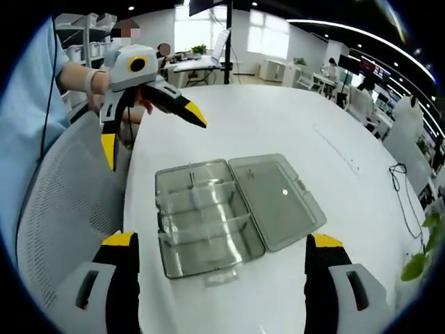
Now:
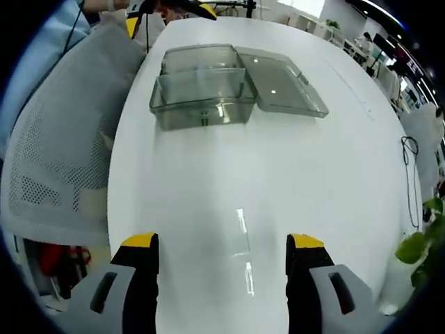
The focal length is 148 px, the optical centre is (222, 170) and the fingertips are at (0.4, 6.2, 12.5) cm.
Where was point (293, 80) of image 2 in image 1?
[290, 184]
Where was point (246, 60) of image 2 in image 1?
[241, 176]
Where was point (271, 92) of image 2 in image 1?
[273, 221]
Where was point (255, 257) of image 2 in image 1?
out of view
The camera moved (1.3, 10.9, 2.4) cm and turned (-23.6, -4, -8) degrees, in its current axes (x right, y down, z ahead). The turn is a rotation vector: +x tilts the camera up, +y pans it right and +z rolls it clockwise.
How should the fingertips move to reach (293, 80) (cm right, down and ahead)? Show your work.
Match in image 1: (290, 184)
Lens distortion: too large to triangulate
Depth ≈ 19.6 cm
Right of the camera ≈ 12.0 cm
Down from the camera ≈ -15.4 cm
Offset = (right, down, depth) − fingertips = (12.0, -15.4, 19.6) − (0.4, 6.2, 12.5) = (11.6, -21.6, 7.1) cm
Is that point where the fingertips would close? no
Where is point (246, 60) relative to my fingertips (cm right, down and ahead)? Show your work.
Match in image 1: (241, 176)
Lens distortion: too large to triangulate
Depth ≈ 20.1 cm
Right of the camera ≈ 4.1 cm
Down from the camera ≈ -19.1 cm
Offset = (right, down, depth) − fingertips = (4.1, -19.1, 20.1) − (0.4, 6.2, 12.5) = (3.7, -25.3, 7.6) cm
Is that point where the fingertips would close? no
